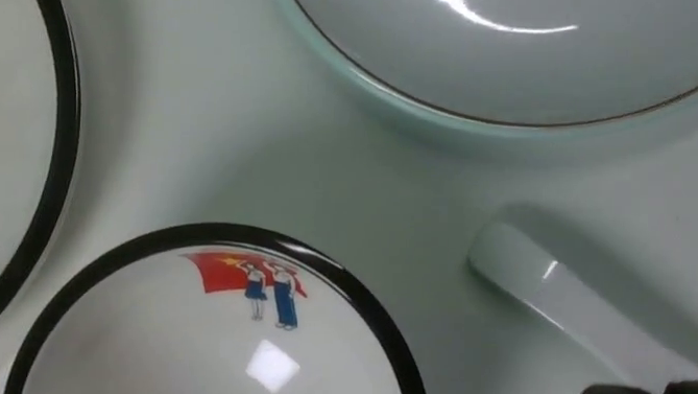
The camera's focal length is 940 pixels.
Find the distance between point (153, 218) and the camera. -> ~11.9 inches
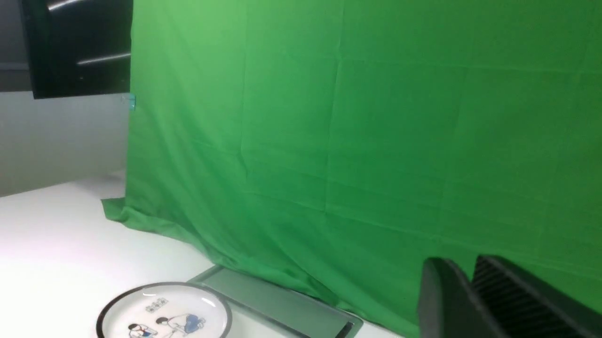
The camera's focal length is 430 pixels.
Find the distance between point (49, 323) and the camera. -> ~24.6 inches
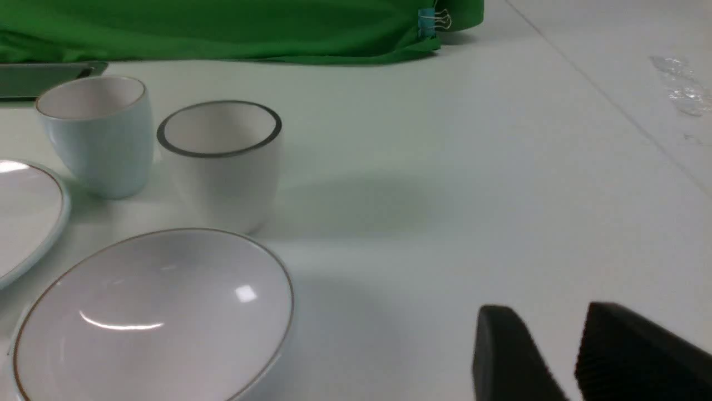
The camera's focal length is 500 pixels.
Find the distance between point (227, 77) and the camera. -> ~23.0 inches
